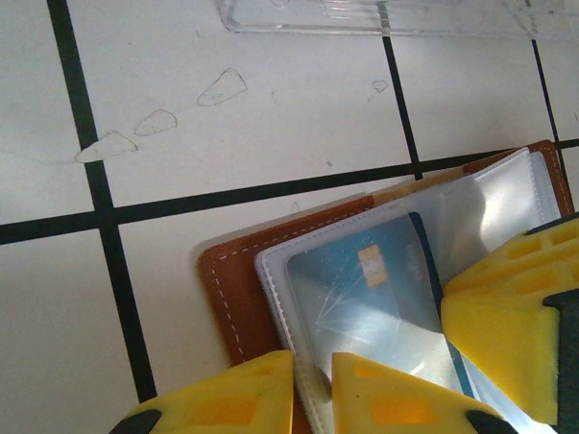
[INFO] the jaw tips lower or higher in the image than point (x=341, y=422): higher
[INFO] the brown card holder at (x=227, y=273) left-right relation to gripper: left
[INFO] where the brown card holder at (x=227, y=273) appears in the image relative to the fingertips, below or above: above
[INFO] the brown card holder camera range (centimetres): 9.5
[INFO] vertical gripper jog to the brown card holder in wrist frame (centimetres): 2.1 up
